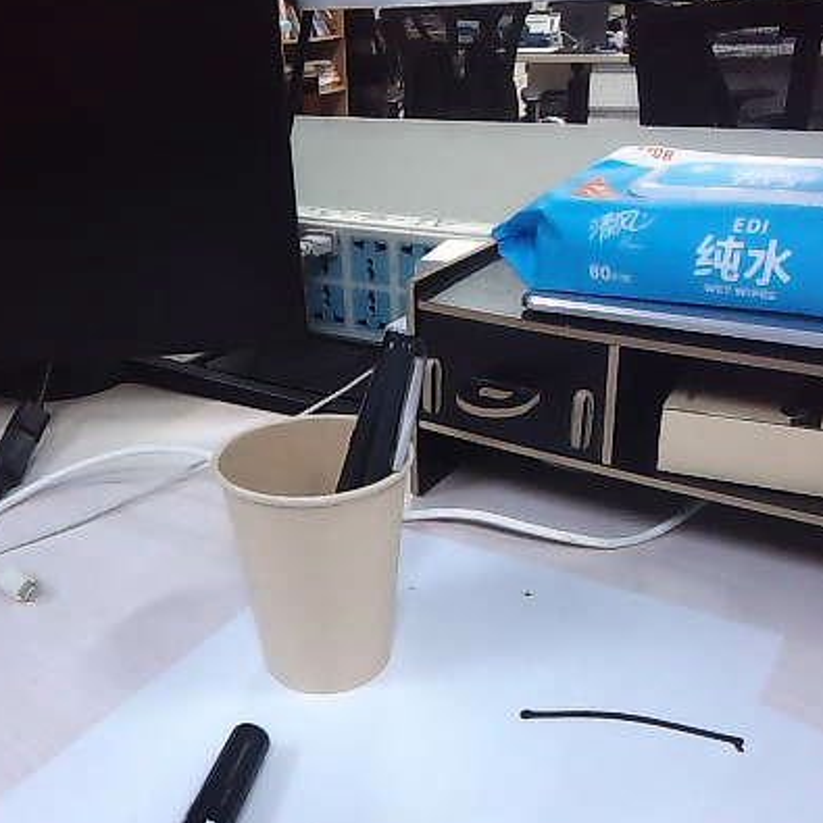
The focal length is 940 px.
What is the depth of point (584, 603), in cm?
42.6
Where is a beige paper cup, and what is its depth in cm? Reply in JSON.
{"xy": [317, 546], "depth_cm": 33.7}
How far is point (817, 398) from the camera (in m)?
0.425
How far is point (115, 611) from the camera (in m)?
0.433
